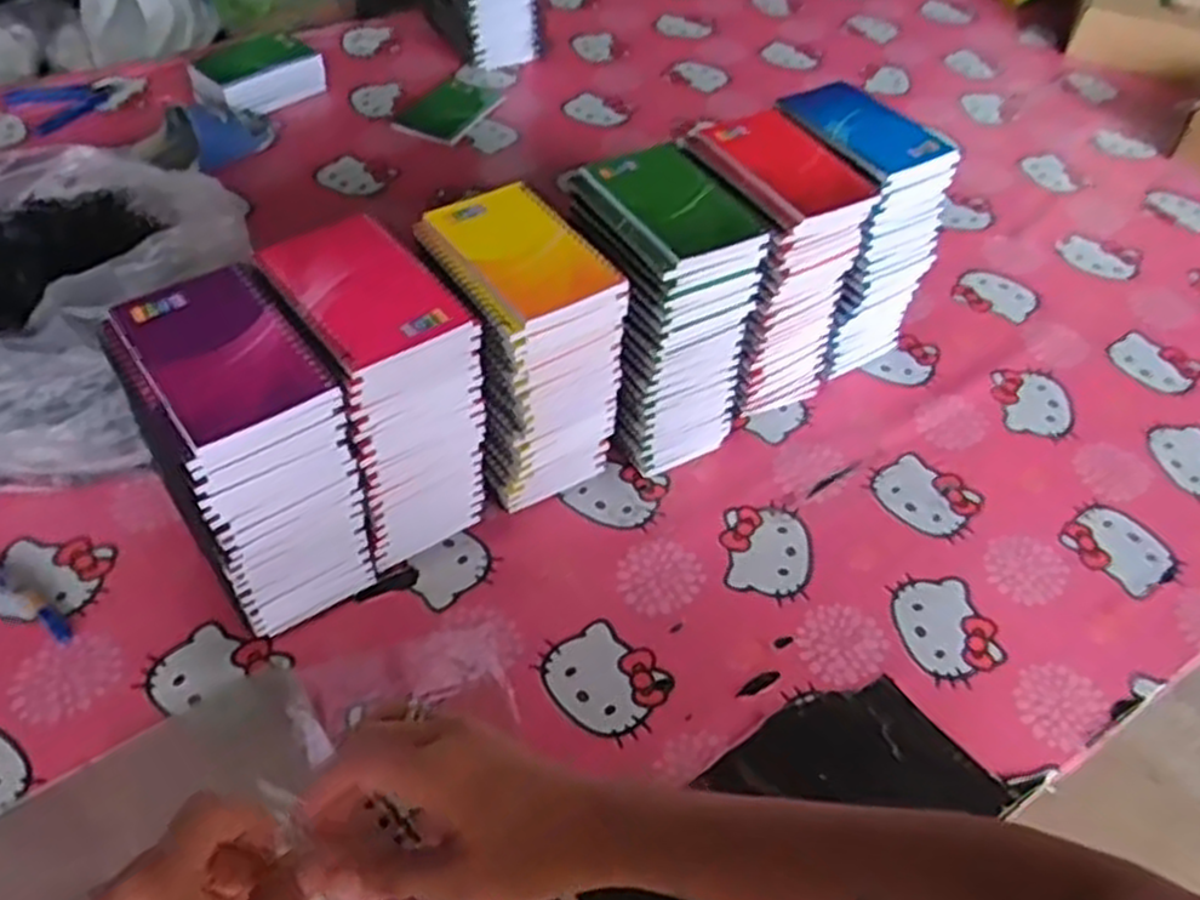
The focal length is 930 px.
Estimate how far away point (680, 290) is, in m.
0.68
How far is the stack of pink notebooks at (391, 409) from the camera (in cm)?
64.6
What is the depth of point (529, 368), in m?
0.64
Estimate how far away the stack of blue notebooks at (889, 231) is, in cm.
81.5
